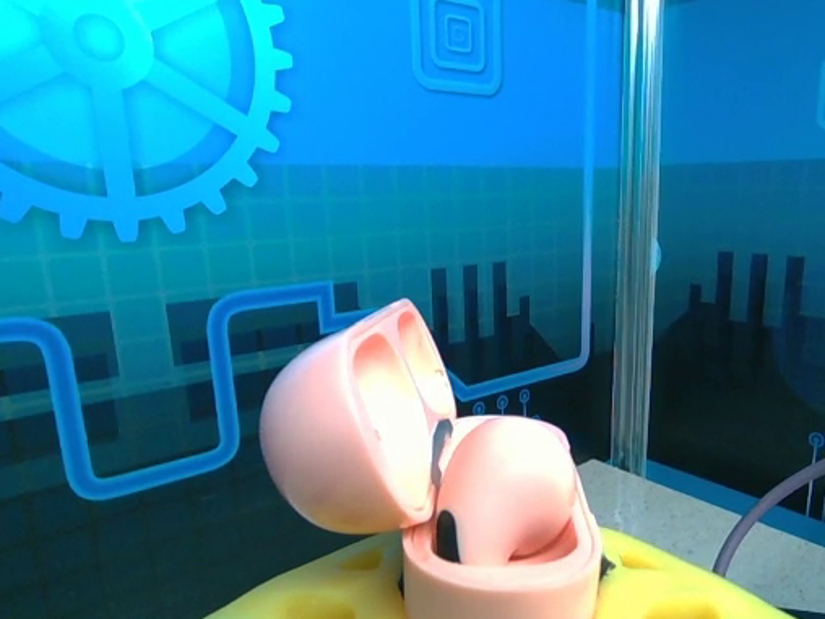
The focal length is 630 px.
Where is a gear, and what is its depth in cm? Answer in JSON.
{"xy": [109, 60], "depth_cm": 46.1}
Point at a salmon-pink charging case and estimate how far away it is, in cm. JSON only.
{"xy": [351, 415], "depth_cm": 5.7}
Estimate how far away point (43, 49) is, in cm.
43.5
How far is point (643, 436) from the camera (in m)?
0.904
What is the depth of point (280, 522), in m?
0.603
